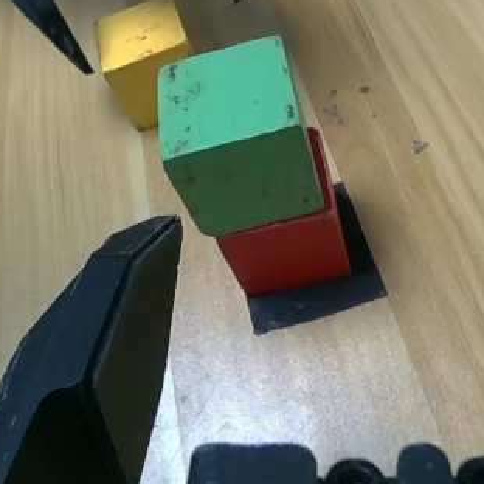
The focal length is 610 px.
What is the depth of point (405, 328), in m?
0.21
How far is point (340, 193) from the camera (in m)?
0.24
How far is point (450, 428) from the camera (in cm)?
18.3
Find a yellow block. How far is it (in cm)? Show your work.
Position in the image: (138, 39)
Opposite edges: (105, 79), (190, 49)
Apparent size = sqrt((190 - 105)^2 + (79 - 49)^2) = 90 px
Real size: about 3.9 cm
Distance = focal length * real size / apparent size = 610 * 3.9 / 90 = 26.4 cm
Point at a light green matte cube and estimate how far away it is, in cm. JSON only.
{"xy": [231, 129], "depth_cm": 16.9}
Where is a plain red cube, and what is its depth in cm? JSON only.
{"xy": [301, 252], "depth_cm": 20.8}
